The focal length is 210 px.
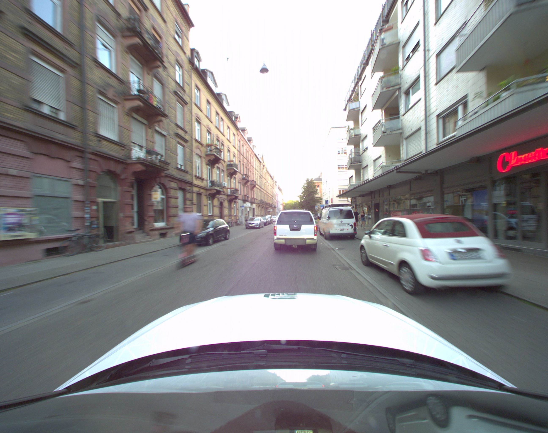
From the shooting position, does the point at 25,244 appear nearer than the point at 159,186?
Yes

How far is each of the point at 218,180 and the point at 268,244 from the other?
17.1 meters

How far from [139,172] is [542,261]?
1677 centimetres

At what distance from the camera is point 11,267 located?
253 inches

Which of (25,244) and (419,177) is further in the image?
(419,177)

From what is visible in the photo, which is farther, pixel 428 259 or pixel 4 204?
pixel 4 204

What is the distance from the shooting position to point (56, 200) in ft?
26.5

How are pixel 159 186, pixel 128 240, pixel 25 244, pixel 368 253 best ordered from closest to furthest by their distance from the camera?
pixel 368 253 → pixel 25 244 → pixel 128 240 → pixel 159 186

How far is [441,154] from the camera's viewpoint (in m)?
7.83

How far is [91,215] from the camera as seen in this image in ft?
30.3

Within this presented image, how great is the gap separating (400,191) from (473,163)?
5.98 meters

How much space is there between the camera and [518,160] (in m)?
6.33

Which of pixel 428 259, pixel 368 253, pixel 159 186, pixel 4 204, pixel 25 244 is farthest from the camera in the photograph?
pixel 159 186

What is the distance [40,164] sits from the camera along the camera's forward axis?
24.9 ft

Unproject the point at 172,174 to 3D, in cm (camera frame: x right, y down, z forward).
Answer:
(-802, -307, 1560)

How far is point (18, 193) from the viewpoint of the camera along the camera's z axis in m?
6.89

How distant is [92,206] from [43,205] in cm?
172

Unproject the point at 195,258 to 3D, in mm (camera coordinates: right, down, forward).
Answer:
(-2919, 1516, 7297)

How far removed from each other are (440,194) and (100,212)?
16.5m

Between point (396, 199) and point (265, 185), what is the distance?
48058 mm

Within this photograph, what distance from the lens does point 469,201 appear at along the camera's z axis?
886 cm

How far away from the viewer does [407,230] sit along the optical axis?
13.8 feet

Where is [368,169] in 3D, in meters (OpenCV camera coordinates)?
(8.35, -4.19, 18.87)
